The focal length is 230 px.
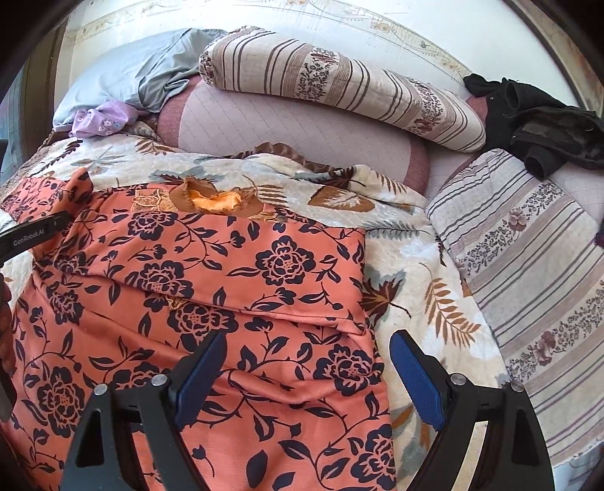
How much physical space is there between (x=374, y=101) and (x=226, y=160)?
1.174 feet

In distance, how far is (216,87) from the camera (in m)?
0.405

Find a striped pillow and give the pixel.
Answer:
(528, 264)

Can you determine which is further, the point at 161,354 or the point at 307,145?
the point at 307,145

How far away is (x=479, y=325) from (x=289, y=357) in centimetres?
37.1

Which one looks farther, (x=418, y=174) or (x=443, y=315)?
(x=418, y=174)

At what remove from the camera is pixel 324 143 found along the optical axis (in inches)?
20.02

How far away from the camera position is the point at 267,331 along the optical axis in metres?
0.229

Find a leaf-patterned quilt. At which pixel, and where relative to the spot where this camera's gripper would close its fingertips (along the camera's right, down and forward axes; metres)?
[415, 264], offset (0.183, -0.039, 0.230)

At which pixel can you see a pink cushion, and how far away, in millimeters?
(295, 140), 498 millimeters

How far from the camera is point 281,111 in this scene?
0.467m

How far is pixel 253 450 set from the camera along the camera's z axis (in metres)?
0.138

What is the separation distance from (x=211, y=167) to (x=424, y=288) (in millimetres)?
462

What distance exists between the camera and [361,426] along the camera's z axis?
0.176 meters

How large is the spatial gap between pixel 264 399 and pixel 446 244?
1.668 ft

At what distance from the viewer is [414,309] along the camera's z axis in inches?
12.09

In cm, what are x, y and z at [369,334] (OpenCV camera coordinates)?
(7.1, 7.6, 24.4)

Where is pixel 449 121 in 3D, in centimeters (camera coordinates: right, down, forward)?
(34.8, -35.2, 40.0)

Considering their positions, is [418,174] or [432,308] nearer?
[432,308]

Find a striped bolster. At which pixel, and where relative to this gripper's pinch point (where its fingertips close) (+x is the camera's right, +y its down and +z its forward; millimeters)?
(340, 79), offset (69, -420, 231)

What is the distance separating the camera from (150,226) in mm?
248
